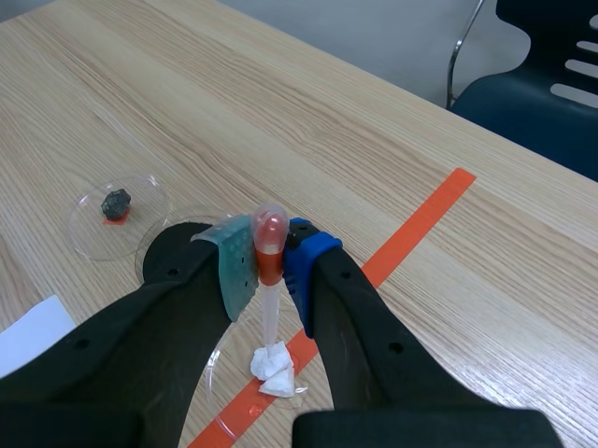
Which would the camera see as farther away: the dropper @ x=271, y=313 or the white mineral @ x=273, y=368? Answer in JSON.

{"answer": "white mineral"}

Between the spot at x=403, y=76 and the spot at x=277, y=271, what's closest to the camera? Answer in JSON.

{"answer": "spot at x=277, y=271"}

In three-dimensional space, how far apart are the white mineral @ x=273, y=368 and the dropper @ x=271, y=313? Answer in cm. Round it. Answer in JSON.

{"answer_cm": 11}

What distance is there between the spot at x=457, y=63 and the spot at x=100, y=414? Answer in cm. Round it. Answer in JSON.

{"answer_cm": 103}

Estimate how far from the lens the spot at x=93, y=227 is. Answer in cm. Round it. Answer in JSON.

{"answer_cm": 33}

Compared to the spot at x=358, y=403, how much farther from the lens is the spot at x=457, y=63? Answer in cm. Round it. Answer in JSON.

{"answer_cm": 83}

